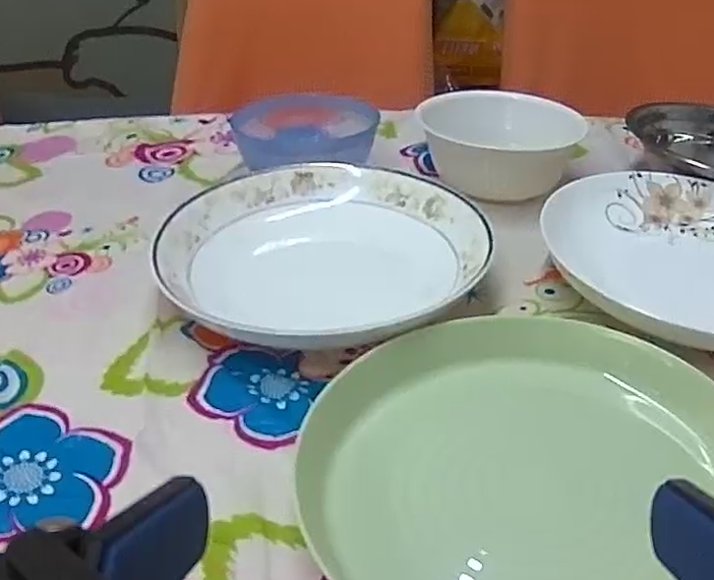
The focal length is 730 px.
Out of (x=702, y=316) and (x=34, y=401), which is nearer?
(x=34, y=401)

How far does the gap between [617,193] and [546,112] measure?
0.10 metres

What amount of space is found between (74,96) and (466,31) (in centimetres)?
91.7

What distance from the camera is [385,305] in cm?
37.0

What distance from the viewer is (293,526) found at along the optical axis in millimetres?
258

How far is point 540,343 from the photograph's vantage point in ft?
1.07

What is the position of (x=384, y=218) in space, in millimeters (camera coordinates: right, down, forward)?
(16, -42, 435)

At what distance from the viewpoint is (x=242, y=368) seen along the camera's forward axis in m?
0.34

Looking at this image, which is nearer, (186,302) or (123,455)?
(123,455)

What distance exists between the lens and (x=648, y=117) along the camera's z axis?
51.5cm

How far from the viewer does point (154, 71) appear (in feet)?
5.17

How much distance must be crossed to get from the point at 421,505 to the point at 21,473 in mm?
166

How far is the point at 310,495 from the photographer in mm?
256

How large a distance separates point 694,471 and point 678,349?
0.285ft

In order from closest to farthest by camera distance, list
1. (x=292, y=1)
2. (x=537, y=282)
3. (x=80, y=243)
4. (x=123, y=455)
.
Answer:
(x=123, y=455), (x=537, y=282), (x=80, y=243), (x=292, y=1)

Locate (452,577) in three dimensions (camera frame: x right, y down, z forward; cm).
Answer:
(3.1, 9.8, 23.6)

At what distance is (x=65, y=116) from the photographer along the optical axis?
1.62 meters

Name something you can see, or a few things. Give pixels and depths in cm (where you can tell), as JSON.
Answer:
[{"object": "blue bowl", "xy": [305, 130]}, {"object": "green plate", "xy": [541, 492], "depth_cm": 26.7}, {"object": "gold-rimmed white plate", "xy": [325, 251], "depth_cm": 41.4}, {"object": "white bowl", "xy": [504, 145]}]
